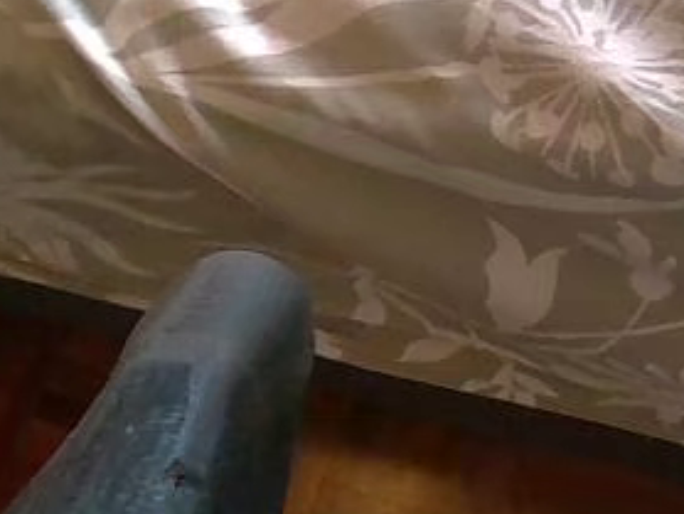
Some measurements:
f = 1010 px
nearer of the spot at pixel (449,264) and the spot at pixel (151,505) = The spot at pixel (151,505).
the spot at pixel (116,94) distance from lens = 0.352 m.
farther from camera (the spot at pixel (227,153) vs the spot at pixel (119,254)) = The spot at pixel (119,254).
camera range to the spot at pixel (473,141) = 0.305 m.
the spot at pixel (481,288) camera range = 0.362 m.
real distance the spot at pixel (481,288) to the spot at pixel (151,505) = 0.306 m.
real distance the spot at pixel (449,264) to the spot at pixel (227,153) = 0.086 m.
